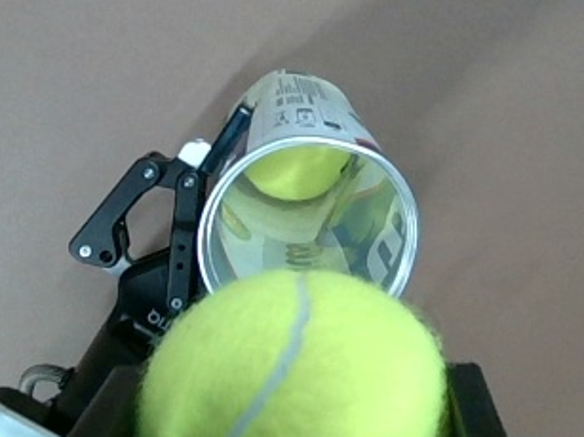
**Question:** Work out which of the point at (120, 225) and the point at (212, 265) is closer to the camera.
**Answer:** the point at (212, 265)

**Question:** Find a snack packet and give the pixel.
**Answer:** I can't spot any snack packet.

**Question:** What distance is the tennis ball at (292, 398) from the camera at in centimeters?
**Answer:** 12 centimeters

